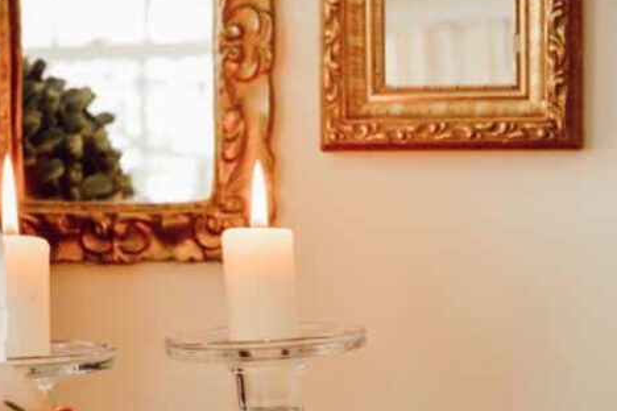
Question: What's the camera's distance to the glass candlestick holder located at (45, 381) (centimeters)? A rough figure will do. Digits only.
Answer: 111

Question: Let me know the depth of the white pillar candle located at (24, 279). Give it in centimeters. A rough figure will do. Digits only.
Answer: 112

